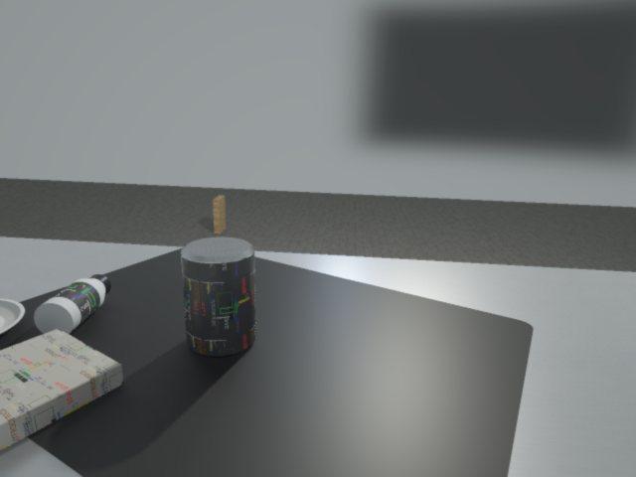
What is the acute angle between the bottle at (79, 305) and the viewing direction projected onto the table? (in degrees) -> 0
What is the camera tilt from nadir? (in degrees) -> 73
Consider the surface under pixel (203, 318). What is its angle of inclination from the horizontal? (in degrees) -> 90
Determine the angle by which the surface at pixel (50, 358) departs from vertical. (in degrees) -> 90
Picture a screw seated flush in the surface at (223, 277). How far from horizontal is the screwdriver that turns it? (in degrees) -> 0
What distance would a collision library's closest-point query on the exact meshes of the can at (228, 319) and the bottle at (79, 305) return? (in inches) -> 5
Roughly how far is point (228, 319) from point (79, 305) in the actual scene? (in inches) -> 7
